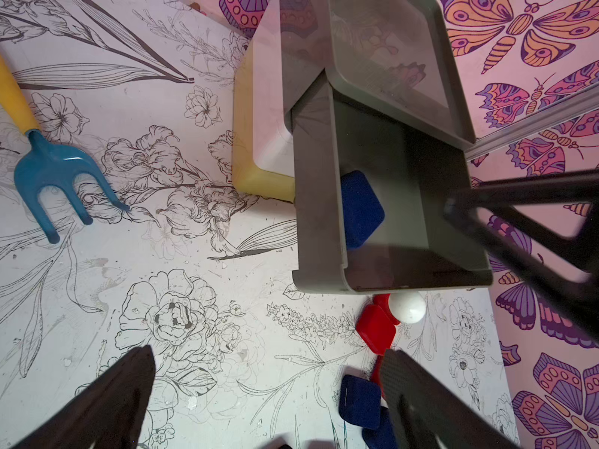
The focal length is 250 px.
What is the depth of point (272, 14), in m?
0.30
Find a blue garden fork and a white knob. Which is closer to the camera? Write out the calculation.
Blue garden fork: pixel (53, 164), depth ≈ 26.2 cm
White knob: pixel (407, 303), depth ≈ 21.4 cm
Depths: 21.4 < 26.2
Closer to the camera: white knob
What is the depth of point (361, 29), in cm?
22.7
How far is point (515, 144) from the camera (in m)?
0.69
